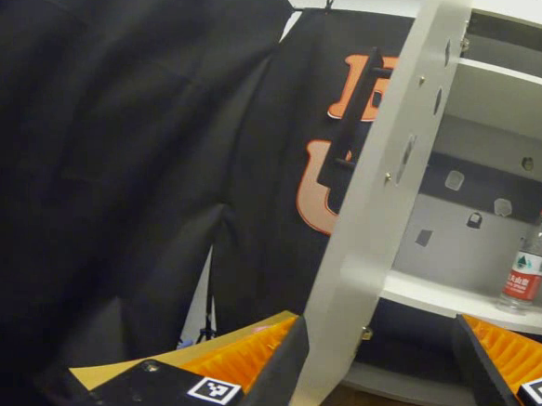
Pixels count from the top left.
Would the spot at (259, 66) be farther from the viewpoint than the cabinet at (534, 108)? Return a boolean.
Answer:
true
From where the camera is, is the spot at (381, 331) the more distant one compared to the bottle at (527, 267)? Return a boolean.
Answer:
true
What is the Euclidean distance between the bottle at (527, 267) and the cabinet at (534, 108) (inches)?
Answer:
approximately 14 in
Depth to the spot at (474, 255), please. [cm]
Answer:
approximately 55 cm
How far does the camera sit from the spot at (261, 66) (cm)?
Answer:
approximately 101 cm
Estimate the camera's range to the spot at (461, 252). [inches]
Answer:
approximately 22 in
